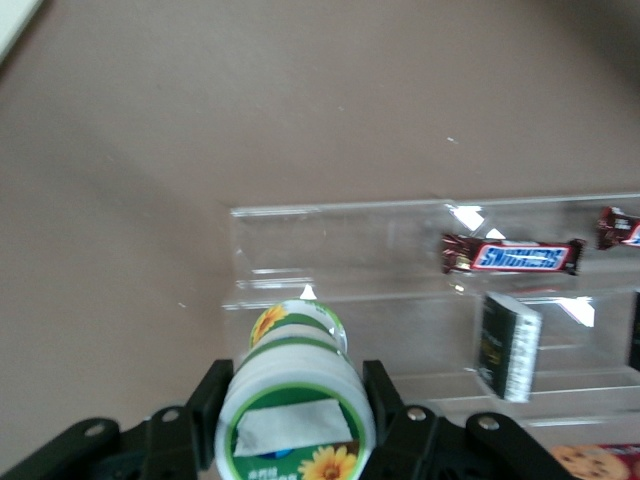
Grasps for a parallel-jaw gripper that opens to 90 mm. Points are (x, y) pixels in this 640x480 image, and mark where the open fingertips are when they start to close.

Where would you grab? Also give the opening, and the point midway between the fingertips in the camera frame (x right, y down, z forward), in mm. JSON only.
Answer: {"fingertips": [[500, 277], [503, 227]], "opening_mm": 55, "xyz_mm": [192, 13, 414]}

